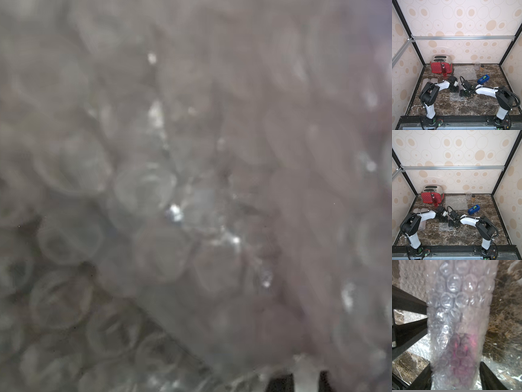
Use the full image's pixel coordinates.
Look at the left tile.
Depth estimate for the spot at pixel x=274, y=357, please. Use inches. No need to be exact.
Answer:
4 inches, roughly.
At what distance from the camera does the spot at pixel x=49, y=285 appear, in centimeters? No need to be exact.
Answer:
Roughly 8 centimeters.
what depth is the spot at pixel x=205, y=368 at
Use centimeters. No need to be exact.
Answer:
Roughly 9 centimeters from the viewpoint.
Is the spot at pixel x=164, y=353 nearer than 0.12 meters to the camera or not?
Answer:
Yes.
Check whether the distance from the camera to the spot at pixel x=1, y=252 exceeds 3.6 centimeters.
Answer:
Yes.
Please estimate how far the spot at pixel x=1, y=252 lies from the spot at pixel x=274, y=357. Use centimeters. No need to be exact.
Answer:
They're about 6 centimeters apart.
